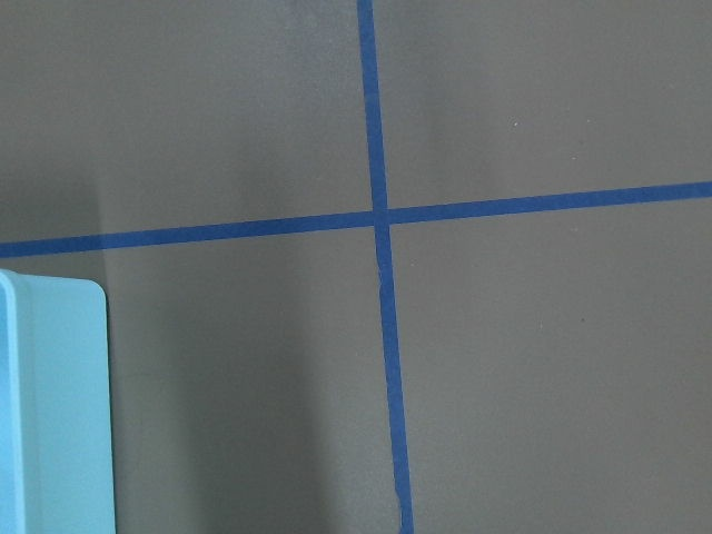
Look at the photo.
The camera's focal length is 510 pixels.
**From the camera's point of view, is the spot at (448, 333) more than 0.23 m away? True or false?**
true

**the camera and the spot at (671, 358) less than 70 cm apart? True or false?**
true

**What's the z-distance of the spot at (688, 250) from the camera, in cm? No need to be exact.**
35

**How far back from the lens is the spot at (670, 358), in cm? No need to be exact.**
35

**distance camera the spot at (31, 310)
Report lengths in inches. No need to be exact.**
10

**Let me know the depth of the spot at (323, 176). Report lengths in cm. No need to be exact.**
35

